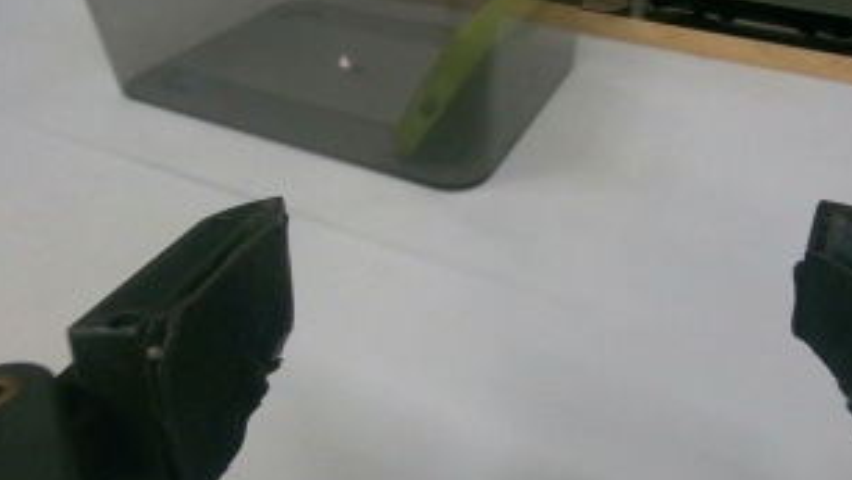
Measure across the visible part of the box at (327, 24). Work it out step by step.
True size ≈ 24.7 cm
Opposite edges: (94, 17), (574, 33)
Apparent size = √((574 − 94)² + (33 − 17)²) = 480 px
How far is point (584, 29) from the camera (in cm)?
41.8
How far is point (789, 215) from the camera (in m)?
0.265
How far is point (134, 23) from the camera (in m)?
0.292
